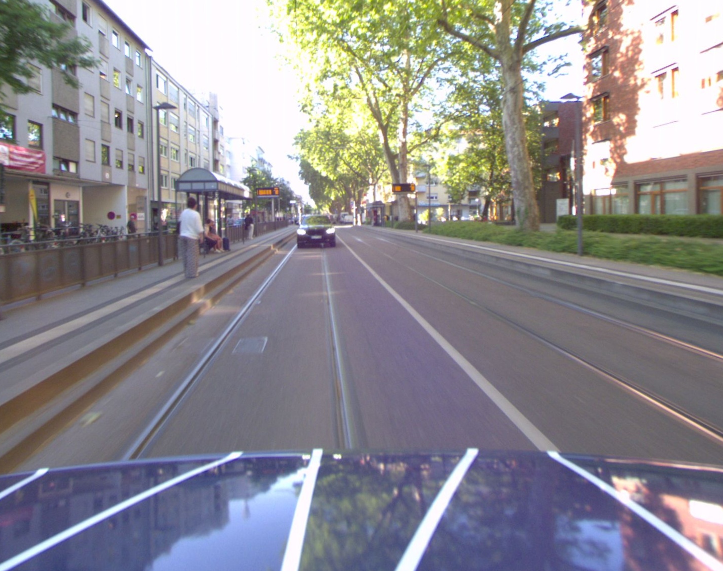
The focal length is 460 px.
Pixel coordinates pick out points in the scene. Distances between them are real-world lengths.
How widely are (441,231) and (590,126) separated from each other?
14.2 metres

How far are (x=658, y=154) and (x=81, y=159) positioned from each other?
32.6m

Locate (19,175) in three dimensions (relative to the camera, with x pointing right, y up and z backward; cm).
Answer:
(-1400, 443, -1693)

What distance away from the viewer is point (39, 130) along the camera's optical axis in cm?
2145

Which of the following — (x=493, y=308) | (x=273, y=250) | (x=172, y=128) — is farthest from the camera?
(x=172, y=128)

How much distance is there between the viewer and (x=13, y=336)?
17.9 feet

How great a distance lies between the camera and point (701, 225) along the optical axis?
22.0m

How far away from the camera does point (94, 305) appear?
735 cm

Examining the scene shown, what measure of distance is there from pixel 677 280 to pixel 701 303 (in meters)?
2.87

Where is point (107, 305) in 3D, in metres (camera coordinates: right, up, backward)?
(-4.22, -0.31, -7.29)

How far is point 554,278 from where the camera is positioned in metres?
10.2

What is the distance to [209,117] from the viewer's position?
52932mm

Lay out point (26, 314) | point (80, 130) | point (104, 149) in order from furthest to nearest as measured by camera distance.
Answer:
point (104, 149) > point (80, 130) > point (26, 314)

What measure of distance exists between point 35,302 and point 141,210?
30729 mm

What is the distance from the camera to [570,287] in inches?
375

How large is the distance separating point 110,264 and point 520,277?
9.49 meters

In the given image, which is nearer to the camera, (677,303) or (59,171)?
(677,303)

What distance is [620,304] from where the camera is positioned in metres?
8.14

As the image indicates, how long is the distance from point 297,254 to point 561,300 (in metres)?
12.8

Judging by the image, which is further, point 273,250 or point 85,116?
point 85,116

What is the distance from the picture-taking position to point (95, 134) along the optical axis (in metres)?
25.6

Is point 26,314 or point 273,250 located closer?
point 26,314

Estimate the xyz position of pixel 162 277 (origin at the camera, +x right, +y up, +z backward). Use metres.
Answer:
(-4.81, 0.21, -10.58)
